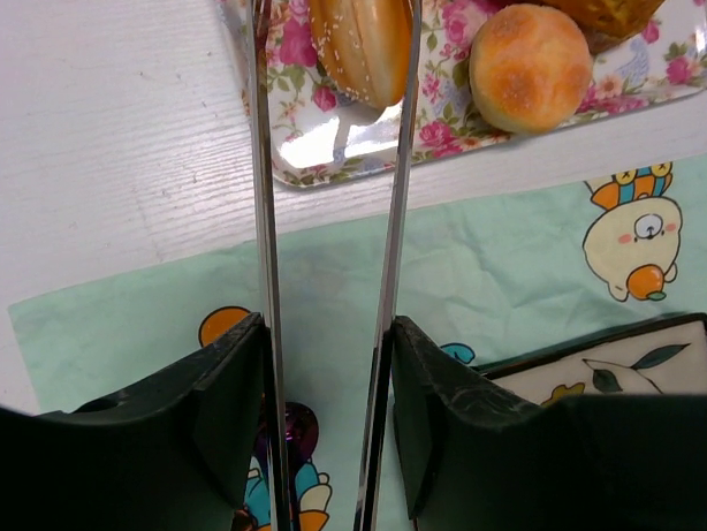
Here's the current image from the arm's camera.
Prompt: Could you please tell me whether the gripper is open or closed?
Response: The gripper is open, with a clear gap between its fingers.

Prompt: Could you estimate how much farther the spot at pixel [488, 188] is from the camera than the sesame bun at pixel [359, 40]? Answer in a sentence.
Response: The gap is 2.7 inches.

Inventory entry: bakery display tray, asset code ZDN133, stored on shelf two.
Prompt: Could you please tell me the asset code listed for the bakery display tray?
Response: The asset code listed for the bakery display tray is ZDN133.

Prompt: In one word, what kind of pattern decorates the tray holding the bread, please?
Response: Floral

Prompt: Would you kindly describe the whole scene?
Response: A gripper with two long metal prongs reaches over a white wood-grain surface and a pale green cloth printed with cartoon characters. At the top, a tray with pink flowers holds several bread items, and part of a dark-edged item with a leaf design is visible at the lower right.

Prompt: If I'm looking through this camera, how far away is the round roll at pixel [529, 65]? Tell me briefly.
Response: Around 8.7 inches.

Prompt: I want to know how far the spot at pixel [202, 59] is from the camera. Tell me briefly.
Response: Close to 9.4 inches.

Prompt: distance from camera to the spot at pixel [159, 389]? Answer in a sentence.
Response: Its depth is about 3.3 inches.

